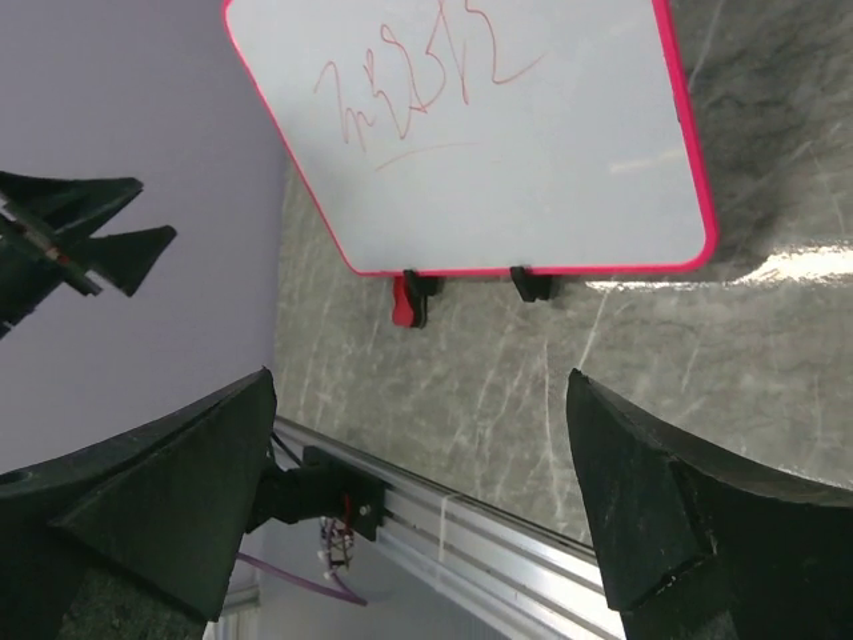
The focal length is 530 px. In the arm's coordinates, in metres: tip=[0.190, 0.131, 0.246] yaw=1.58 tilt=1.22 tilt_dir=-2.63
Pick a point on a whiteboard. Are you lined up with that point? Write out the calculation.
Whiteboard: pixel (467, 136)
Going straight down, the gripper lands at: (774, 372)
Offset right in the picture ≈ -0.152 m
Offset up in the picture ≈ 0.167 m
Picture right, in the arm's axes = (cos(yaw), sin(yaw)) = (cos(1.58), sin(1.58)) = (-0.009, 1.000)
Picture up, in the arm's axes = (-sin(yaw), cos(yaw)) = (-1.000, -0.009)
Move = offset right · picture right + offset up · picture up = -0.152 · (-0.009, 1.000) + 0.167 · (-1.000, -0.009) = (-0.166, -0.154) m
Target = tip + move = (0.190, 0.131) + (-0.166, -0.154) = (0.024, -0.023) m
Distance to move = √((-0.166)² + (-0.154)²) = 0.226 m
Lined up (within 0.02 m)? 0.226 ≥ 0.02, so no
